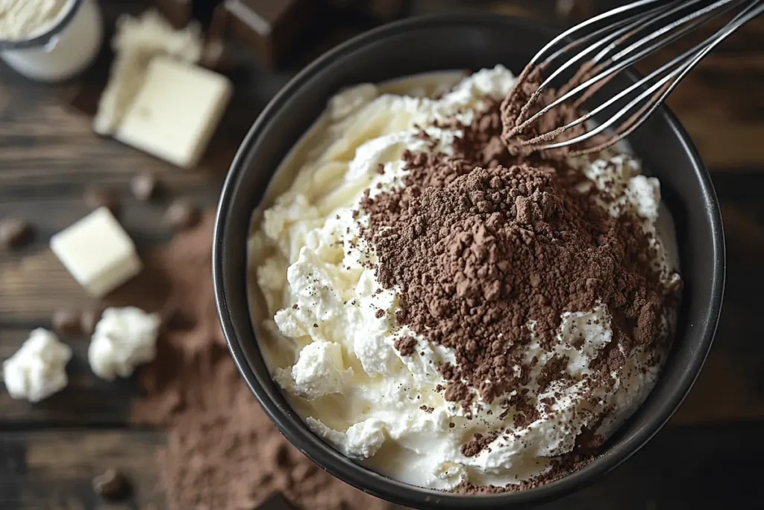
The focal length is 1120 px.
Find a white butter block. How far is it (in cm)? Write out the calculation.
Position in the image: (175, 112)
Opposite edges: (139, 148), (212, 72)
Size in pixels = √((212 − 139)² + (148 − 72)²) = 105 px
True size ≈ 5.1 cm
Distance = focal length × true size / size in pixels = 1120 × 5.1 / 105 = 54.4 cm
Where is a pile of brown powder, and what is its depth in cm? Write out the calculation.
Position in the image: (509, 263)
Opposite edges: (367, 196), (662, 348)
Size in pixels = √((662 − 367)² + (348 − 196)²) = 332 px
True size ≈ 12.3 cm
Distance = focal length × true size / size in pixels = 1120 × 12.3 / 332 = 41.5 cm
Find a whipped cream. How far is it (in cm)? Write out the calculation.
Position in the image: (359, 313)
Opposite edges: (298, 145), (540, 473)
Size in pixels = √((540 − 298)² + (473 − 145)²) = 408 px
True size ≈ 15.7 cm
Distance = focal length × true size / size in pixels = 1120 × 15.7 / 408 = 43.1 cm
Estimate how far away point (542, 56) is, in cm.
46.2
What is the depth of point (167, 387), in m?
0.522
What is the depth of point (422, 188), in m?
0.432
